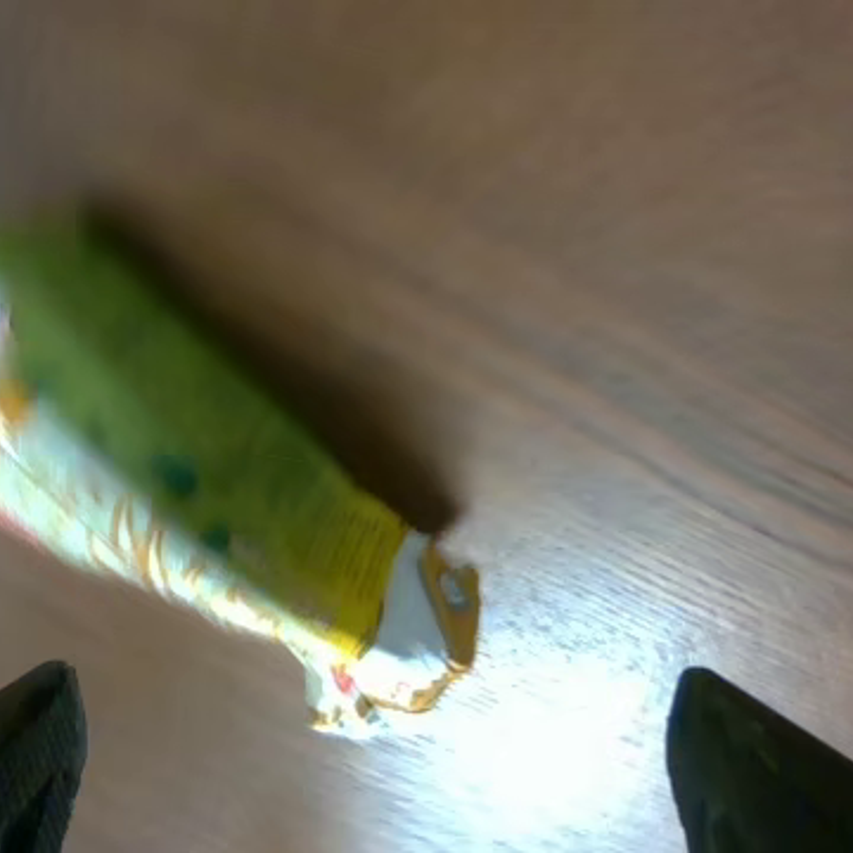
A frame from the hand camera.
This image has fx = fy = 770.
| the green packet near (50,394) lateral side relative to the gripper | left |
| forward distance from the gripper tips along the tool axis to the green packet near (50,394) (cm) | 6.9 |
